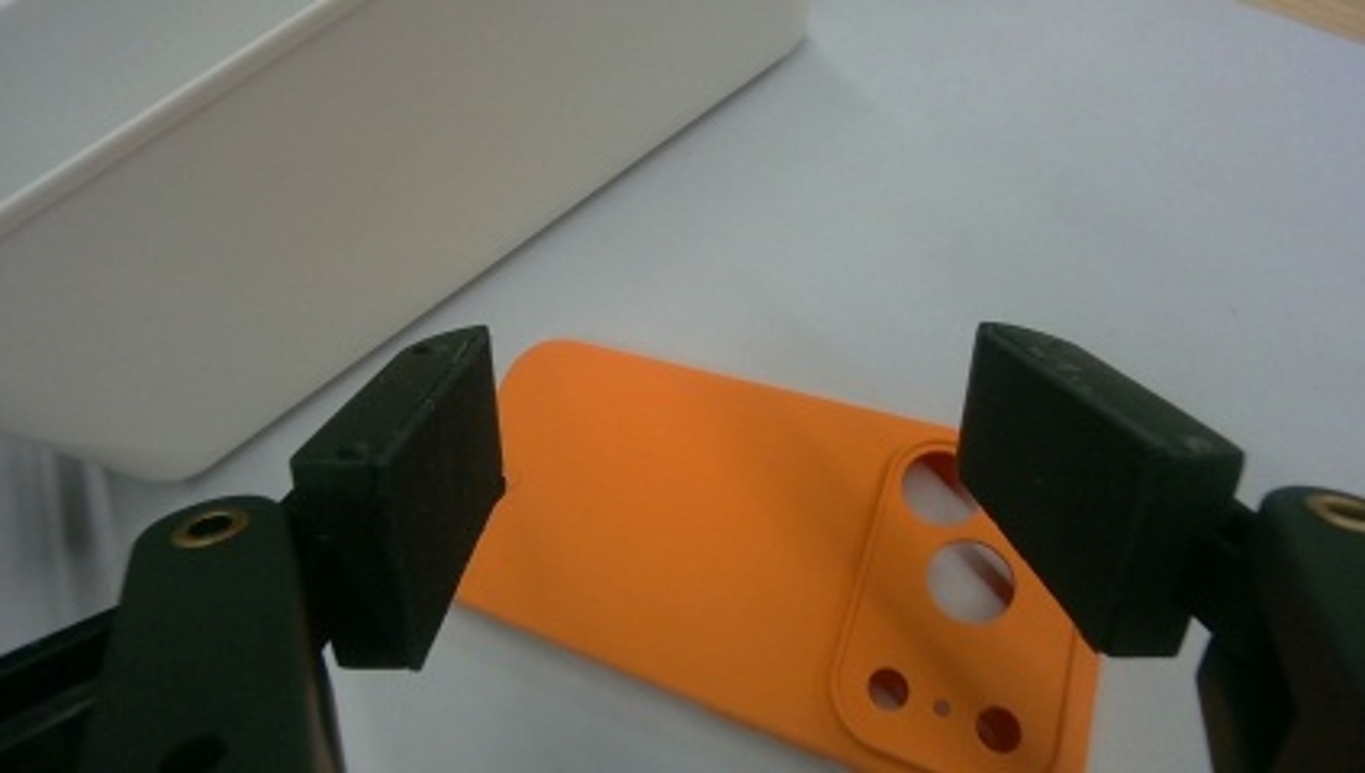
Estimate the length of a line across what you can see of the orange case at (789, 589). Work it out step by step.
Physical span ≈ 7.3 cm
Endpoints: (758, 725), (832, 405)
Span in pixels = √((832 - 758)² + (725 - 405)²) = 328 px
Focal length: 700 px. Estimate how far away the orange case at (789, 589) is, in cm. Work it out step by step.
Depth = focal length × physical span / span in pixels = 700 × 7.3 / 328 = 15.6 cm
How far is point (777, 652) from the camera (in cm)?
14.5
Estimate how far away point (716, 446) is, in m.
0.171
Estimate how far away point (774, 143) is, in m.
0.233
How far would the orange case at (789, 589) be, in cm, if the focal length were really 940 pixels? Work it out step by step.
Depth = focal length × physical span / span in pixels = 940 × 7.3 / 328 = 20.9 cm
